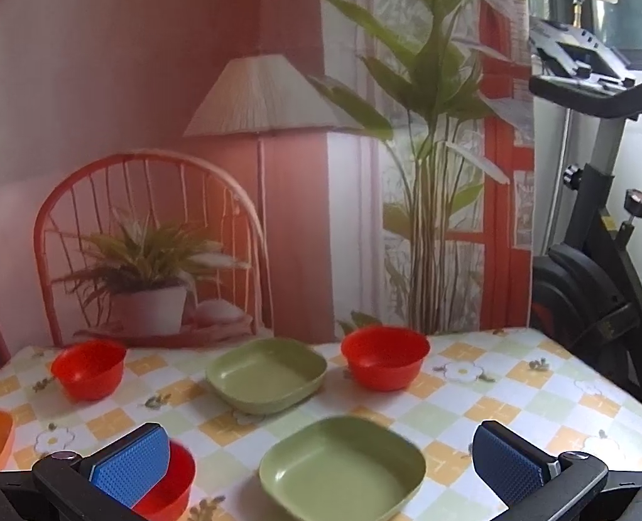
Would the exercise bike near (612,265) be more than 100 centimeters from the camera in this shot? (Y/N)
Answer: N
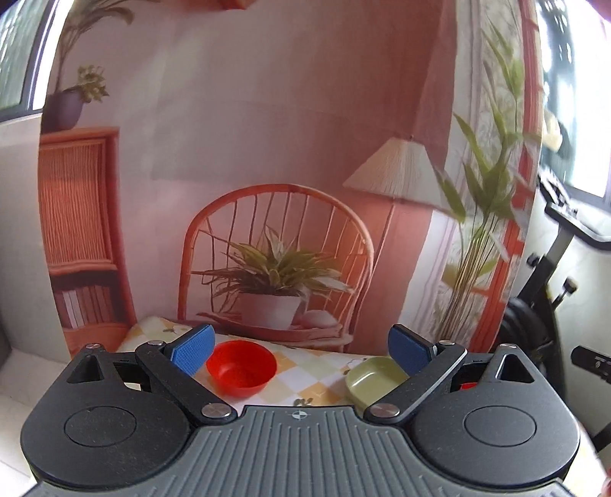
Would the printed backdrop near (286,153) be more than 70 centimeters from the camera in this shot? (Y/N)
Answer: N
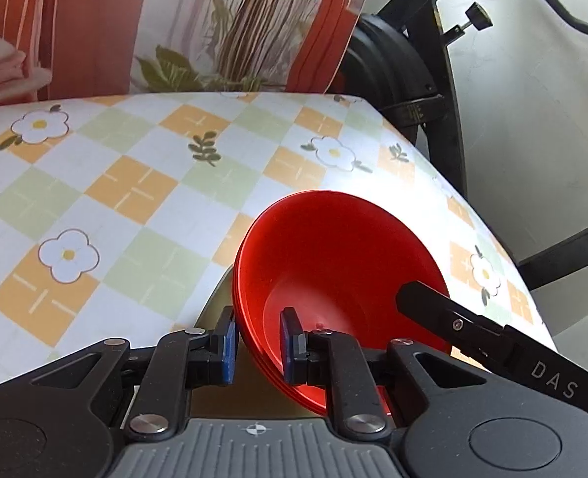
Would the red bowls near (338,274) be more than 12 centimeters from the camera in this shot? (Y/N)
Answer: Y
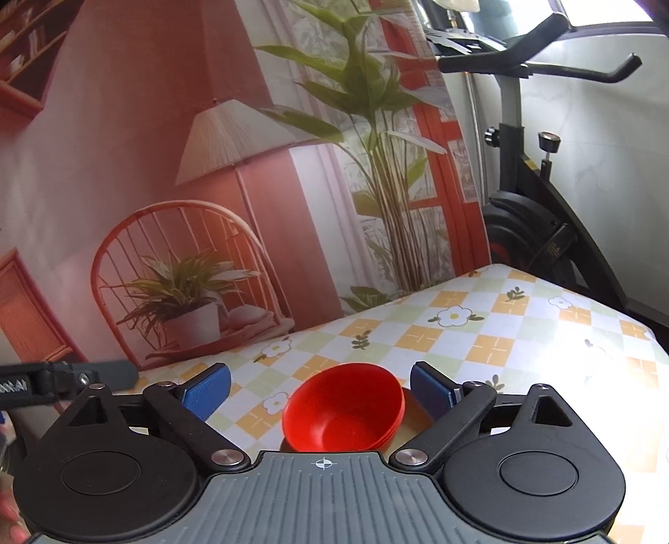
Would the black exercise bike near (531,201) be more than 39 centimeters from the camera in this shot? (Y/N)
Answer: Y
